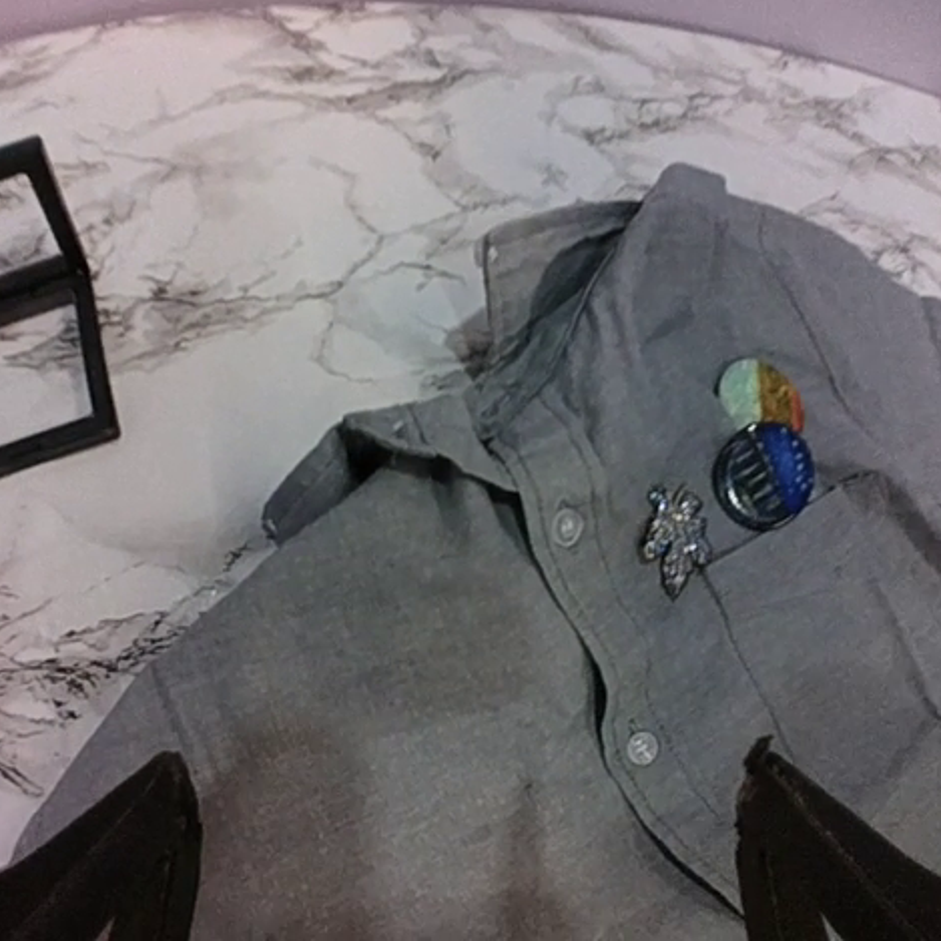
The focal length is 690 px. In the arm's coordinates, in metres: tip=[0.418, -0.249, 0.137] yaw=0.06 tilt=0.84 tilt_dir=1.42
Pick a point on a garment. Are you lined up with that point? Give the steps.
Garment: at (414, 723)
Spot straight below the gripper: (393, 758)
Offset right in the image: about 0.007 m
Offset up in the image: about 0.010 m
Image right, in the arm's axes = (cos(yaw), sin(yaw)) = (cos(0.06), sin(0.06)) = (0.998, 0.060)
Image up, in the arm's axes = (-sin(yaw), cos(yaw)) = (-0.060, 0.998)
Move = offset right * image right + offset up * image up = 0.007 * (0.998, 0.060) + 0.010 * (-0.060, 0.998) = (0.006, 0.010) m
Goal = tip + move = (0.418, -0.249) + (0.006, 0.010) = (0.424, -0.239) m
Distance to move = sqrt(0.006^2 + 0.010^2) = 0.012 m
Lined up (within 0.02 m)? 0.012 < 0.02, so yes
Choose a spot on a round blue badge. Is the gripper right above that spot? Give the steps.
Round blue badge: at (767, 474)
Spot straight below the gripper: (393, 758)
Offset right in the image: about 0.144 m
Offset up in the image: about 0.098 m
Image right, in the arm's axes = (cos(yaw), sin(yaw)) = (cos(0.06), sin(0.06)) = (0.998, 0.060)
Image up, in the arm's axes = (-sin(yaw), cos(yaw)) = (-0.060, 0.998)
Move = offset right * image right + offset up * image up = 0.144 * (0.998, 0.060) + 0.098 * (-0.060, 0.998) = (0.138, 0.106) m
Goal = tip + move = (0.418, -0.249) + (0.138, 0.106) = (0.556, -0.143) m
Distance to move = sqrt(0.138^2 + 0.106^2) = 0.174 m
Lined up (within 0.02 m)? 0.174 >= 0.02, so no
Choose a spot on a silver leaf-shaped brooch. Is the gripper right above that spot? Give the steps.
Silver leaf-shaped brooch: at (673, 534)
Spot straight below the gripper: (393, 758)
Offset right in the image: about 0.100 m
Offset up in the image: about 0.073 m
Image right, in the arm's axes = (cos(yaw), sin(yaw)) = (cos(0.06), sin(0.06)) = (0.998, 0.060)
Image up, in the arm's axes = (-sin(yaw), cos(yaw)) = (-0.060, 0.998)
Move = offset right * image right + offset up * image up = 0.100 * (0.998, 0.060) + 0.073 * (-0.060, 0.998) = (0.095, 0.079) m
Goal = tip + move = (0.418, -0.249) + (0.095, 0.079) = (0.513, -0.170) m
Distance to move = sqrt(0.095^2 + 0.079^2) = 0.124 m
Lined up (within 0.02 m)? 0.124 >= 0.02, so no
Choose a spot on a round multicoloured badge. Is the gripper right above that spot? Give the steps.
Round multicoloured badge: at (763, 394)
Spot straight below the gripper: (393, 758)
Offset right in the image: about 0.149 m
Offset up in the image: about 0.134 m
Image right, in the arm's axes = (cos(yaw), sin(yaw)) = (cos(0.06), sin(0.06)) = (0.998, 0.060)
Image up, in the arm's axes = (-sin(yaw), cos(yaw)) = (-0.060, 0.998)
Move = offset right * image right + offset up * image up = 0.149 * (0.998, 0.060) + 0.134 * (-0.060, 0.998) = (0.141, 0.143) m
Goal = tip + move = (0.418, -0.249) + (0.141, 0.143) = (0.559, -0.106) m
Distance to move = sqrt(0.141^2 + 0.143^2) = 0.201 m
Lined up (within 0.02 m)? 0.201 >= 0.02, so no
